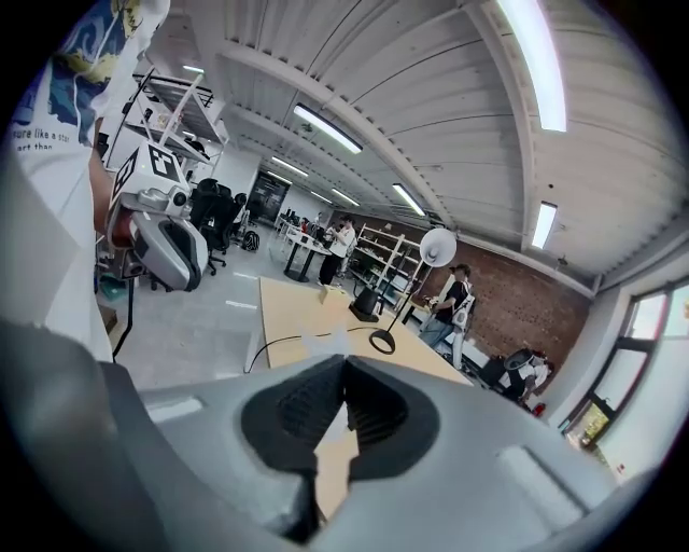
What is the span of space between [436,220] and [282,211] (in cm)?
473.0

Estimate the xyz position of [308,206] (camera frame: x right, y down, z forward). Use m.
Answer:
(-1.255, -2.294, 5.197)

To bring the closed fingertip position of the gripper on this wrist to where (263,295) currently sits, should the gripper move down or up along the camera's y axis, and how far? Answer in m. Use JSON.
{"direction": "down", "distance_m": 0.047}

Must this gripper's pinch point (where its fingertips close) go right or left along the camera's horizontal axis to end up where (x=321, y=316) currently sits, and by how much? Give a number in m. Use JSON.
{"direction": "left", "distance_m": 0.112}

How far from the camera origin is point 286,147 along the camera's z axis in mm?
3721

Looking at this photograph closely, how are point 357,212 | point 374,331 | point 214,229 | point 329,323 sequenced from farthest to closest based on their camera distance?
point 357,212 > point 214,229 > point 374,331 > point 329,323

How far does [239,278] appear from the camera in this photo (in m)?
2.162

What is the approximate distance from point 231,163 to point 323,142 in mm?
3269

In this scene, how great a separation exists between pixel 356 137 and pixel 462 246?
3601 mm

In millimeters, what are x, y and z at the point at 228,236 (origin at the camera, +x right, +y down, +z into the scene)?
(-1662, -534, 1993)

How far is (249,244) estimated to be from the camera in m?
3.366

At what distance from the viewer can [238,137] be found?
356.5 centimetres

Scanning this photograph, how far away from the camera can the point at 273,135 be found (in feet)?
10.592

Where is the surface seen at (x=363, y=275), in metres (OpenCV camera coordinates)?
(0.598, 0.045, 5.393)

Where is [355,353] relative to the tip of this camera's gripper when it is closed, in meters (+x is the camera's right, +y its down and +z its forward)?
(0.049, 0.268, 0.514)

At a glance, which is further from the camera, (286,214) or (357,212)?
(357,212)

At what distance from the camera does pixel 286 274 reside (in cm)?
320.0

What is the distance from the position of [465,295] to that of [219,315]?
8.900 ft

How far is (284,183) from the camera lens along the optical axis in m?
4.687

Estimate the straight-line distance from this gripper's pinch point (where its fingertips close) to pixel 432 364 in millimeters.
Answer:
923

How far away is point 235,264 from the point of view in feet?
8.140

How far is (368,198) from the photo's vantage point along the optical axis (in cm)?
514.5

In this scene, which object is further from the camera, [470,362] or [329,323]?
[470,362]

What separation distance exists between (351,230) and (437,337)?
7.839ft

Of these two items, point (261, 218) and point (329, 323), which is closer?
point (329, 323)

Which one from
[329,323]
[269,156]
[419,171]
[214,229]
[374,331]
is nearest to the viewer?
[329,323]

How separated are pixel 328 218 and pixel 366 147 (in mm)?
3073
